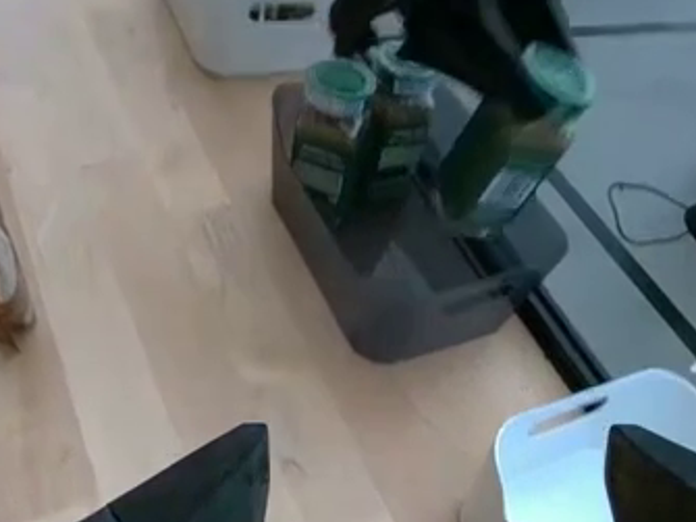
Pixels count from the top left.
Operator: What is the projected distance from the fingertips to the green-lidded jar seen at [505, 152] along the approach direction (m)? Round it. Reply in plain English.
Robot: The axial distance from the jaws to the green-lidded jar seen at [505, 152] is 0.28 m.
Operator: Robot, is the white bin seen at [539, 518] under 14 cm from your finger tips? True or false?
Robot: false
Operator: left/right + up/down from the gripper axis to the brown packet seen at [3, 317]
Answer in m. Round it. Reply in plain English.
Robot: To center the brown packet seen at [3, 317] on the tool axis, the gripper moves 0.21 m left and 0.06 m down.
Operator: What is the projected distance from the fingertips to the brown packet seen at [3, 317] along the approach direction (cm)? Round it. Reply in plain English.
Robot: The axial distance from the jaws to the brown packet seen at [3, 317] is 24 cm.
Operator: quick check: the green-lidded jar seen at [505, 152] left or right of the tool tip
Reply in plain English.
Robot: From the hand's current position, the green-lidded jar seen at [505, 152] is to the right.
